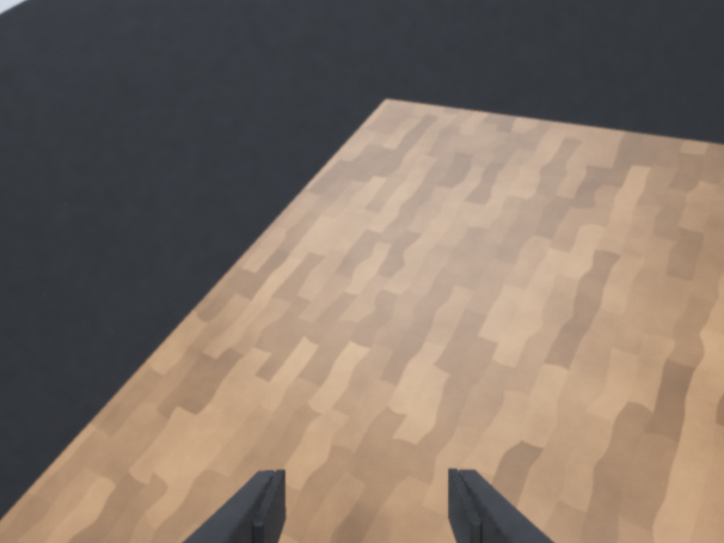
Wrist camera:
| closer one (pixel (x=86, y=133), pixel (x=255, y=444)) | pixel (x=255, y=444) |
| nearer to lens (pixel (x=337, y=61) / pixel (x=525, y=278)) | pixel (x=525, y=278) |
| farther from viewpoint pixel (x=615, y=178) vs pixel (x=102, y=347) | pixel (x=102, y=347) |
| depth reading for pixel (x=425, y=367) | 38.8 cm |
